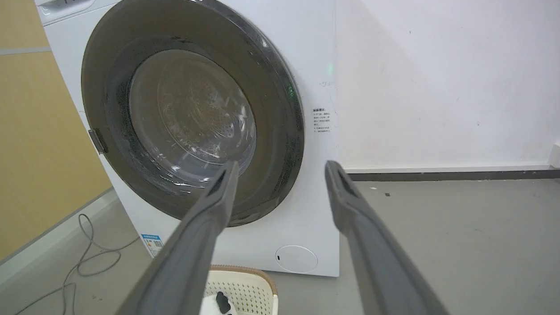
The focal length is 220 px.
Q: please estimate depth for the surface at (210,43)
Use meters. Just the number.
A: 0.353
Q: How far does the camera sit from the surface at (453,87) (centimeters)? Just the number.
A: 78.0
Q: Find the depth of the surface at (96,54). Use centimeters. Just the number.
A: 39.3
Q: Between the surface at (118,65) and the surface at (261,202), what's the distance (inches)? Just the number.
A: 15.6
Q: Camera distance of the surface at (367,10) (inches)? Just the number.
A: 28.5
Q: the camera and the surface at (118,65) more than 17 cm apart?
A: yep
